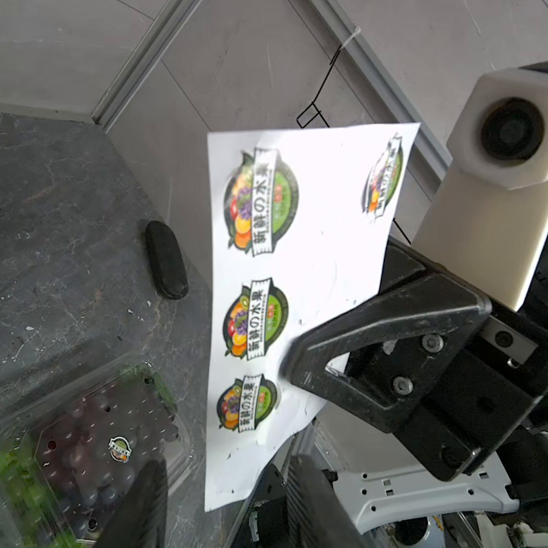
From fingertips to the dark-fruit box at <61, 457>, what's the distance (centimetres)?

29.9 cm

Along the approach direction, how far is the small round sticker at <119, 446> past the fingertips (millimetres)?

189 mm

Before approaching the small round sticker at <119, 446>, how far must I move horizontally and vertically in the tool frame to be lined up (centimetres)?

Left: 10.9 cm, then down: 21.8 cm

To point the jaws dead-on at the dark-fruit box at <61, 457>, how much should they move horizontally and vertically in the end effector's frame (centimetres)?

Left: 15.2 cm, then down: 20.0 cm

